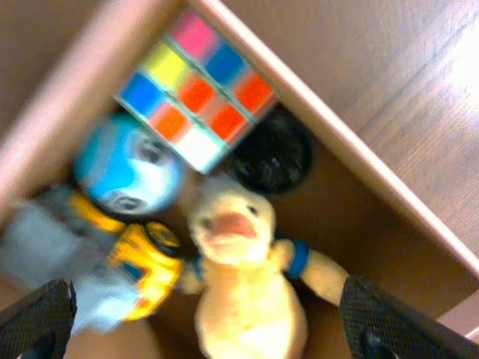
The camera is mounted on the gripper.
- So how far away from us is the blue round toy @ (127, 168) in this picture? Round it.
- Somewhere near 17 centimetres.
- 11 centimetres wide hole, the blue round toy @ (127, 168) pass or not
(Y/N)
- Y
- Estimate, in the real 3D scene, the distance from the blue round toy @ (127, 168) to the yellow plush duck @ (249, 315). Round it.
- Approximately 10 centimetres.
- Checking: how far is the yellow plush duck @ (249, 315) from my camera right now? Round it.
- The camera is 17 centimetres from the yellow plush duck @ (249, 315).
